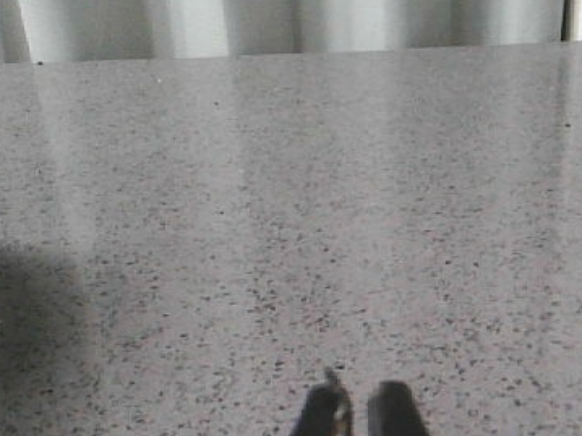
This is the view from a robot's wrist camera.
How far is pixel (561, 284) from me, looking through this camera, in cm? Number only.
29.6

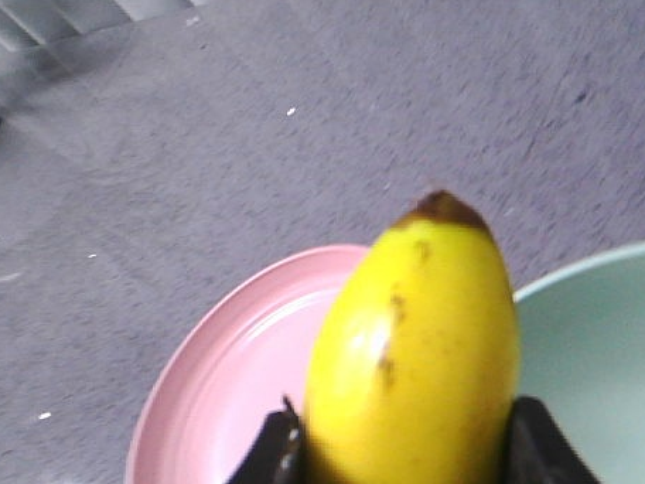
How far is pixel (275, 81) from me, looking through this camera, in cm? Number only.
66.5

